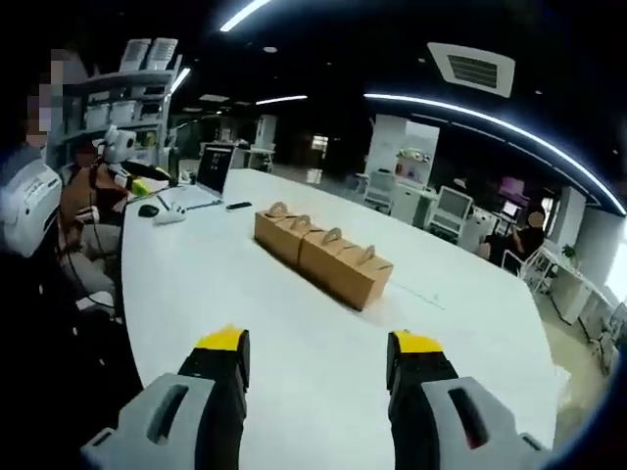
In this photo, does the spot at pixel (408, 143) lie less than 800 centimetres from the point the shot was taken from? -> Yes.
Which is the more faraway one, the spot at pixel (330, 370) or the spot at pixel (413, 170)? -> The spot at pixel (413, 170).
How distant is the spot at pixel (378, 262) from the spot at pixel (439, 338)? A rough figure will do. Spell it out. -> Twenty-two centimetres.
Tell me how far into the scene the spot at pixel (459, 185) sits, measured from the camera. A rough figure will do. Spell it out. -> Two hundred fourteen centimetres.
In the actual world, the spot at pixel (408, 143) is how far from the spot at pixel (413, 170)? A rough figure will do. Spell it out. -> Fifty-eight centimetres.
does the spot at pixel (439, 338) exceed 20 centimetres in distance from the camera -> Yes.
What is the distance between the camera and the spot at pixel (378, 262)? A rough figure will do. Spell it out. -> Forty-two centimetres.
